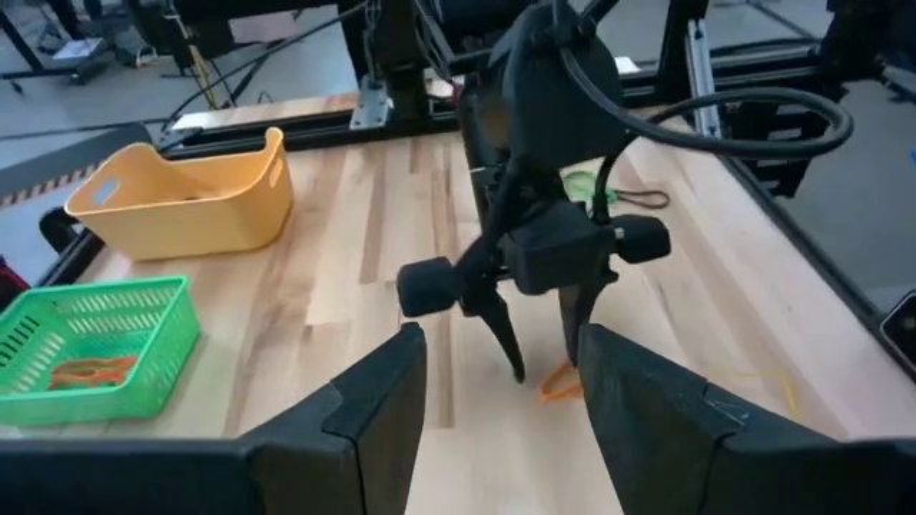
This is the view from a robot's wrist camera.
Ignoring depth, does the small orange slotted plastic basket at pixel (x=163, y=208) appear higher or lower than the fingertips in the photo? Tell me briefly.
In the photo, the small orange slotted plastic basket at pixel (x=163, y=208) appears higher than the fingertips.
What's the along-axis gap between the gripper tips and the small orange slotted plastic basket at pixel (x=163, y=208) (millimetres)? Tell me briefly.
332mm along the approach axis.
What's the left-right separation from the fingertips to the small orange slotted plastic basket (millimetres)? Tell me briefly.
Should be 296mm to the left.
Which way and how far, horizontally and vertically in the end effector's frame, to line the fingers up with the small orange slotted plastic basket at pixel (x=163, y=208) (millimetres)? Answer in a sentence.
Move 296mm to the left and 46mm down.
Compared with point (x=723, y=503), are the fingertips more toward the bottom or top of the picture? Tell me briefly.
The fingertips are nearer the top of the picture than point (x=723, y=503).
